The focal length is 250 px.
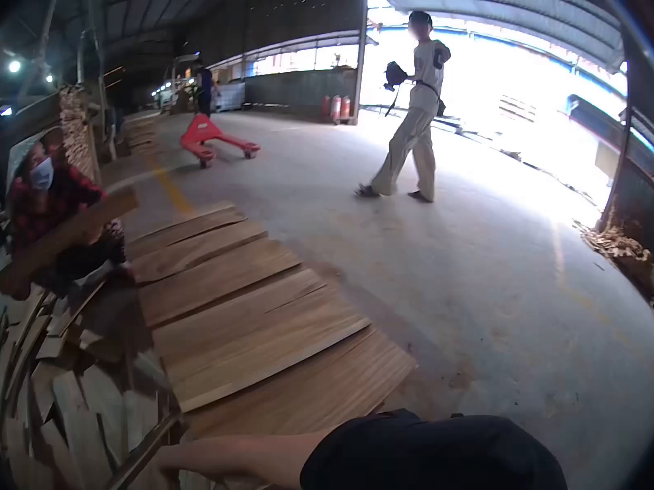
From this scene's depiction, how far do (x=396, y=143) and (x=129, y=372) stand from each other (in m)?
1.960

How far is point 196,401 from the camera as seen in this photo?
1.204ft

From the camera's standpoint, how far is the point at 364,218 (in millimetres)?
1634

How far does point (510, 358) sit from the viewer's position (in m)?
0.757

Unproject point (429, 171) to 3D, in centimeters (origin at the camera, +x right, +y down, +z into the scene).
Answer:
(85.6, -61.4, 191.4)

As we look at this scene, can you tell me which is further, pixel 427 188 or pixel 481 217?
pixel 427 188

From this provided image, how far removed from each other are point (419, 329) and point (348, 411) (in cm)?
56.8

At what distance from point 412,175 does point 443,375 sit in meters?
1.648

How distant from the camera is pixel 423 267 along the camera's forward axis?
1219 mm

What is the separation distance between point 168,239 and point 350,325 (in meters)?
0.664

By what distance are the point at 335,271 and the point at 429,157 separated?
52.00 inches

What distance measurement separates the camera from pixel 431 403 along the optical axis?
24.83 inches

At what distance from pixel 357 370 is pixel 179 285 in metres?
0.511

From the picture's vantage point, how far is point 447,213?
72.68 inches

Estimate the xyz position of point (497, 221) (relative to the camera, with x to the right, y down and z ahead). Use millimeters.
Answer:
(1435, -203, 1753)

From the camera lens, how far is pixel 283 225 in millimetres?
1446

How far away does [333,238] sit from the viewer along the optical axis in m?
1.414

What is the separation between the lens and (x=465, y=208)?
1.912m

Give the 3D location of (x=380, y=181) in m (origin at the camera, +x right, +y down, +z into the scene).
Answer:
(0.417, -0.491, 1.862)
